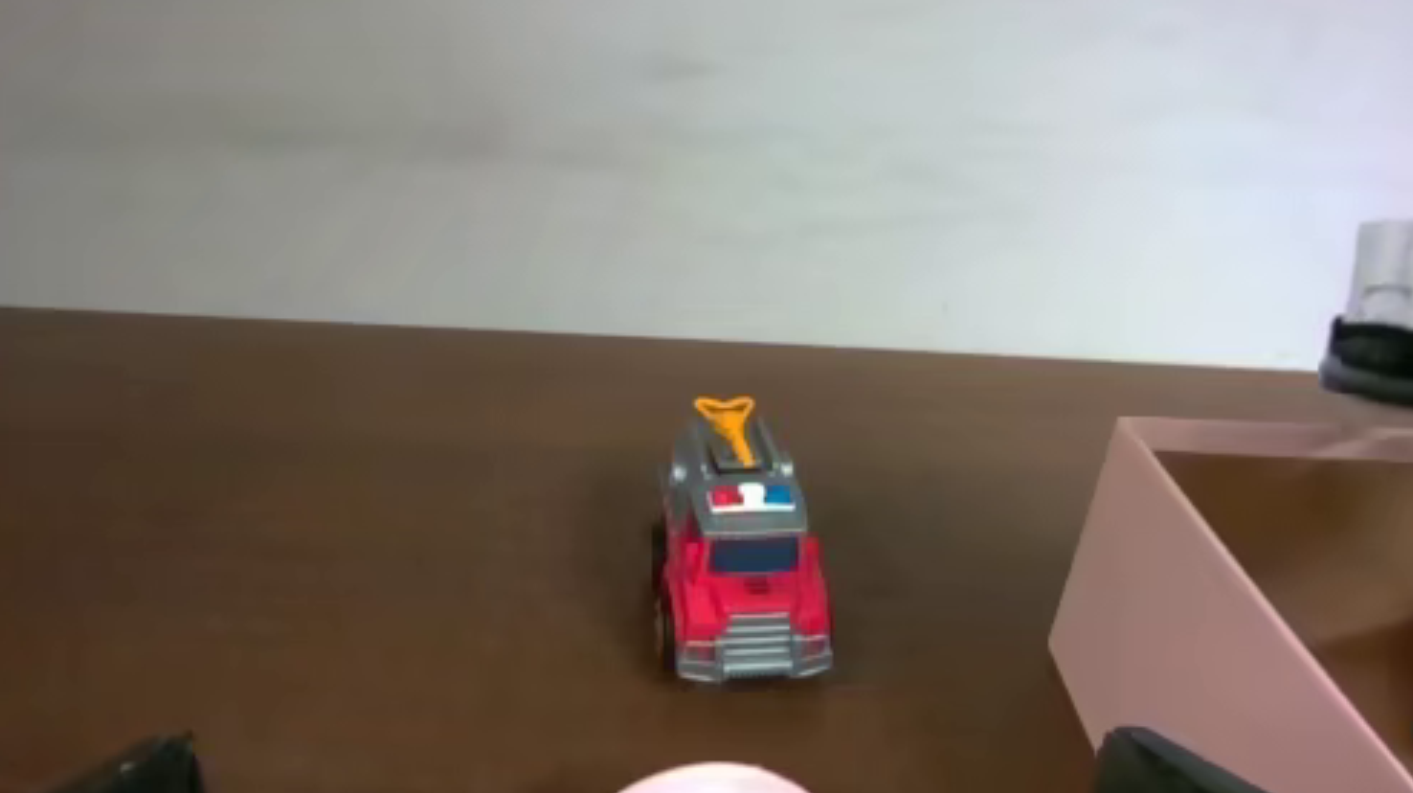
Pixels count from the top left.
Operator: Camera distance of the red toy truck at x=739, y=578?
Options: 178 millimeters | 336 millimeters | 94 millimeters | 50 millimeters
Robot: 336 millimeters
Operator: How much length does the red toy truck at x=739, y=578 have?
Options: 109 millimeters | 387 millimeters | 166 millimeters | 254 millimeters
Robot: 109 millimeters
